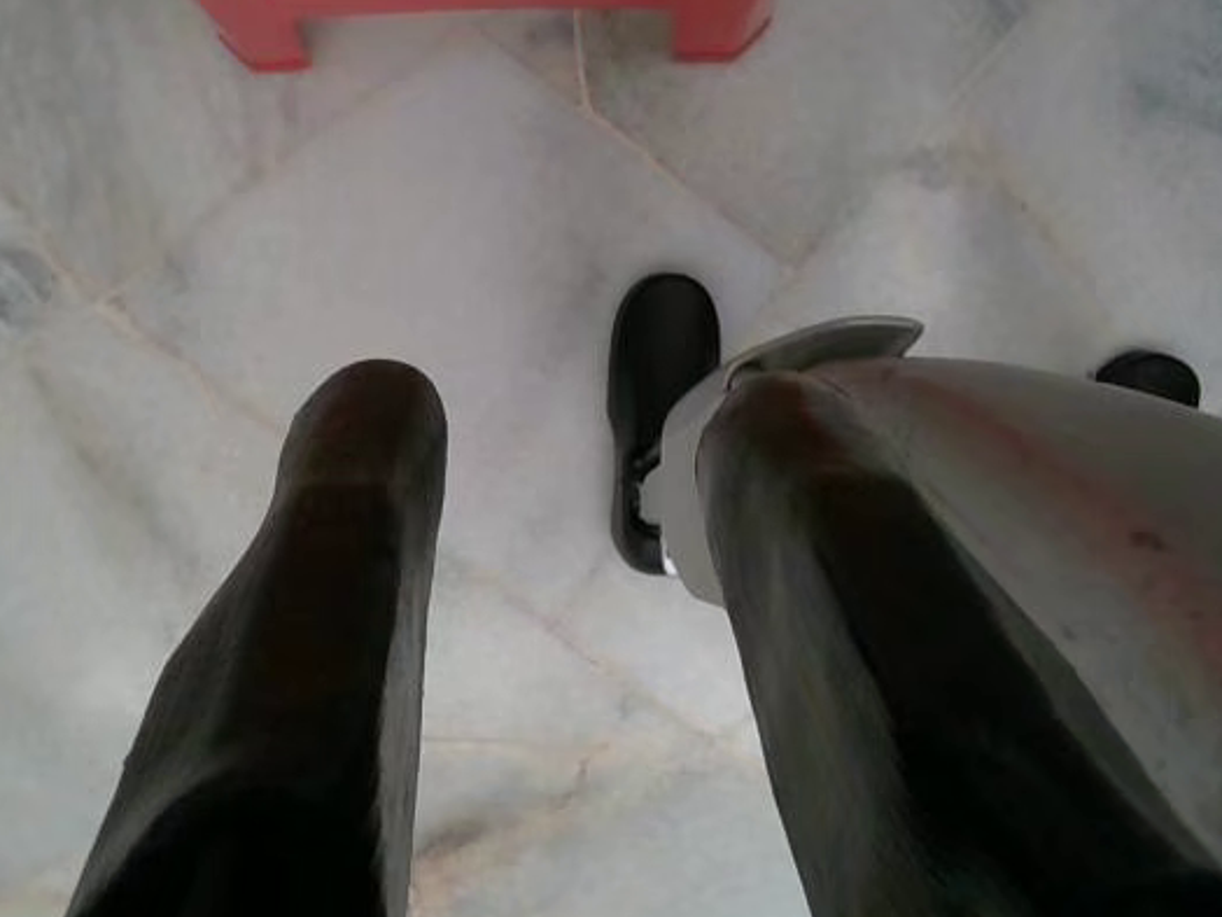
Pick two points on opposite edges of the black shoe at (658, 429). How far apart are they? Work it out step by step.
Physical size: about 19.9 cm
Opposite edges: (647, 572), (671, 277)
Size in the image = sqrt((671 - 647)^2 + (572 - 277)^2) = 296 px
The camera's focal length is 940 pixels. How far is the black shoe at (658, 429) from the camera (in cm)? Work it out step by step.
Depth = focal length * physical size / size in the image = 940 * 19.9 / 296 = 63.2 cm
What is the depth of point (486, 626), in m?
0.675
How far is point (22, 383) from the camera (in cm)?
66.7
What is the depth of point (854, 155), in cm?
61.6
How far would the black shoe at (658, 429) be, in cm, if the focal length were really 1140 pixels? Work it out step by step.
Depth = focal length * physical size / size in the image = 1140 * 19.9 / 296 = 76.6 cm
